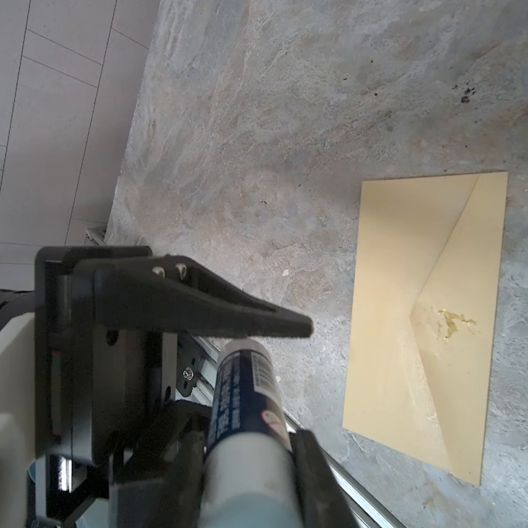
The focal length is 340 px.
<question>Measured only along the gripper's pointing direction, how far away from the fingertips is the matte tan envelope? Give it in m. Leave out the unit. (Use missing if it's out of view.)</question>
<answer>0.169</answer>
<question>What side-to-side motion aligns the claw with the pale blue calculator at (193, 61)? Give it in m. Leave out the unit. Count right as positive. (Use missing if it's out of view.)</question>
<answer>missing</answer>
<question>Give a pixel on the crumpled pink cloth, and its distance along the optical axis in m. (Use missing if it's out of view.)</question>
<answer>missing</answer>
